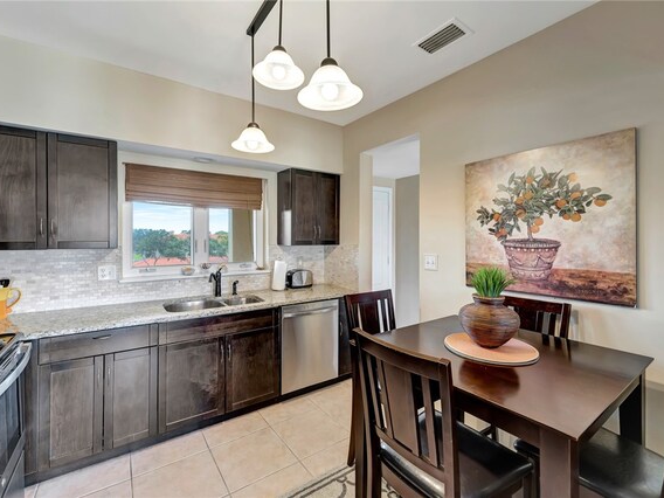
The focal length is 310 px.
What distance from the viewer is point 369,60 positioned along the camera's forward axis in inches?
87.7

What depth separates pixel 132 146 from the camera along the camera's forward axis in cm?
239

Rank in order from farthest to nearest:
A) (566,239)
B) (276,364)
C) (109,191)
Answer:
(276,364) > (109,191) > (566,239)

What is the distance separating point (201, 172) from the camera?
2.90 meters

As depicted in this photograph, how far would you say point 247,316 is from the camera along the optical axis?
8.15ft

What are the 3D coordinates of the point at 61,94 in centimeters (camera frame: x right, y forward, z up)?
(-185, 202, 106)

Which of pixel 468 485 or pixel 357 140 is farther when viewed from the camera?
pixel 357 140

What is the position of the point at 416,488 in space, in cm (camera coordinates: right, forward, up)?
(31, 116, -90)

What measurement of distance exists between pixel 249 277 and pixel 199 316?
3.21ft

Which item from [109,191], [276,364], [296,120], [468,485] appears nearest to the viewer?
[468,485]

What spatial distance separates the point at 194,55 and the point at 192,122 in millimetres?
545

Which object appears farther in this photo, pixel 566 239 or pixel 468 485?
pixel 566 239

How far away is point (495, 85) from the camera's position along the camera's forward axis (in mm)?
2182

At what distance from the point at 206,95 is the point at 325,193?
149 centimetres

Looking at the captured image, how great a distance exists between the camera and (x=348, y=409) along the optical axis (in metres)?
2.62

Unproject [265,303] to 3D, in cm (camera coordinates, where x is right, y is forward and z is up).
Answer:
(-56, 256, -46)

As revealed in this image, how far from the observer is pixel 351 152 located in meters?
3.39

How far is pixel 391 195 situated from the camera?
5.01m

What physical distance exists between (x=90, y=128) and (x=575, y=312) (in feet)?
11.1

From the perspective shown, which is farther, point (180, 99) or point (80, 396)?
point (180, 99)

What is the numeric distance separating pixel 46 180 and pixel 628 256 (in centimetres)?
351

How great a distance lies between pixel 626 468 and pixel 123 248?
330 centimetres

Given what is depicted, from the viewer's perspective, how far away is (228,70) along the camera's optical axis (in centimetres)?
232
